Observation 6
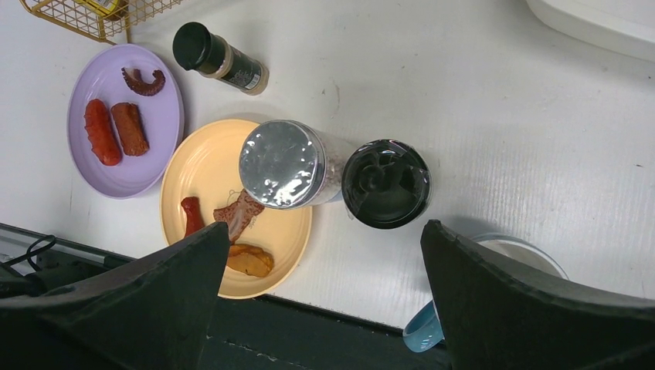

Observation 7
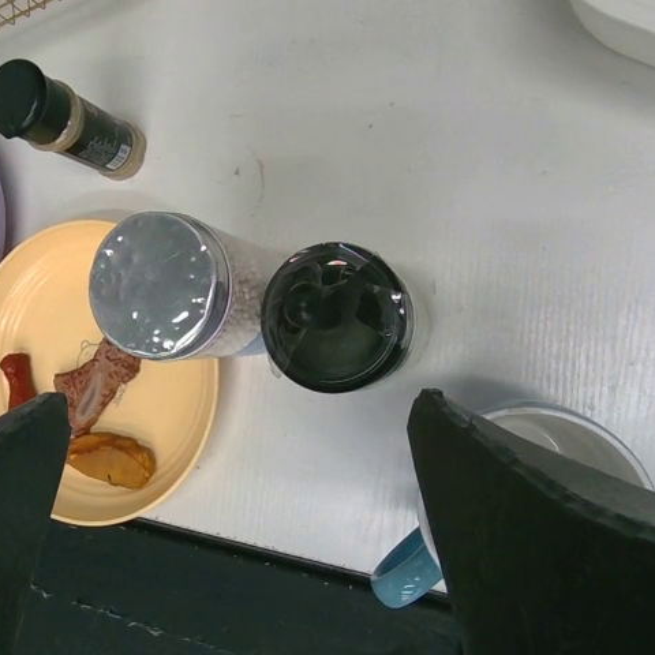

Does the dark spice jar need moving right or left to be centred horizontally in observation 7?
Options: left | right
right
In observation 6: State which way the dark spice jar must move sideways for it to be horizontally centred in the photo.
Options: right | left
right
